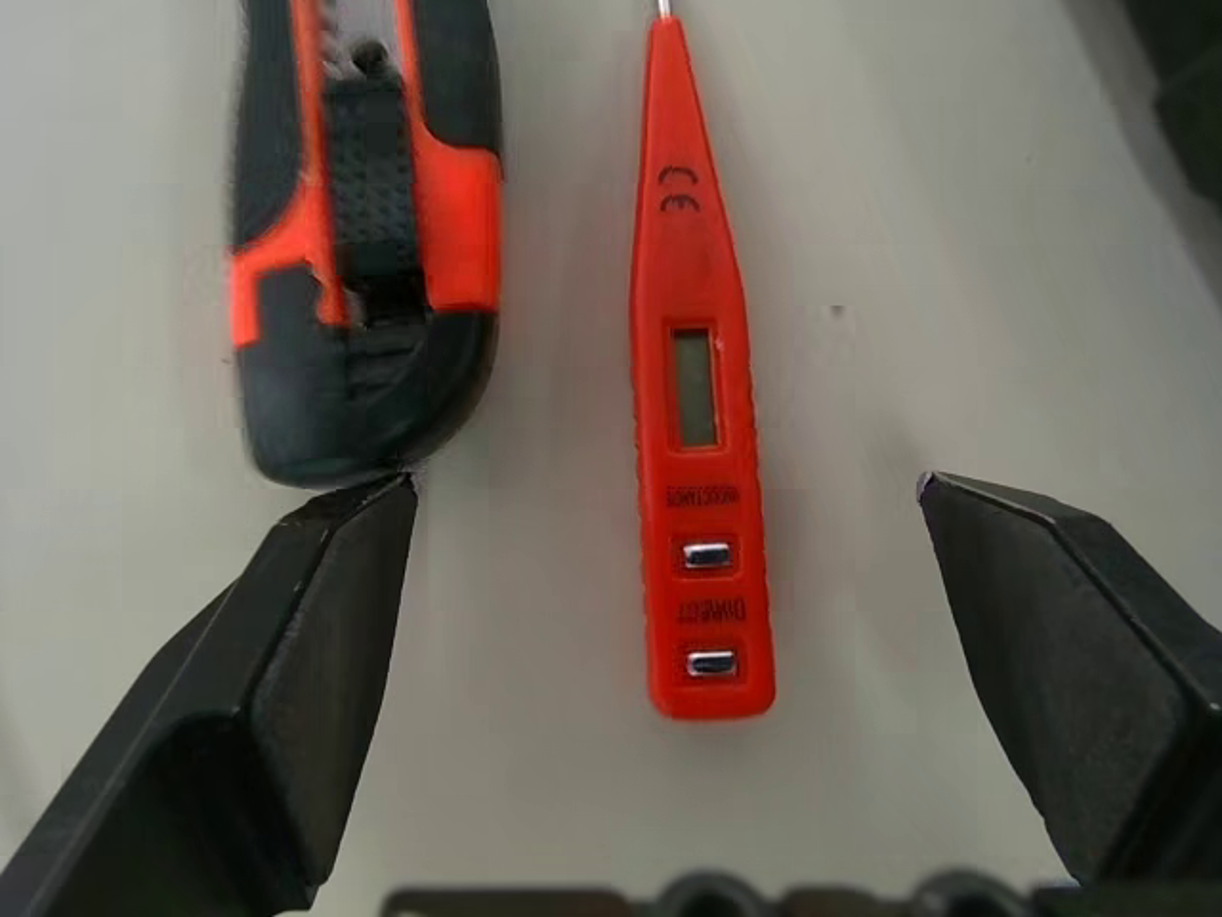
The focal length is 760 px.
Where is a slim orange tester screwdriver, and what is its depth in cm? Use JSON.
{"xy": [697, 453], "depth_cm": 10.7}
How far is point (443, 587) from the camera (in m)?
0.112
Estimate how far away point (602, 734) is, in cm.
11.2
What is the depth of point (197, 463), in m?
0.112
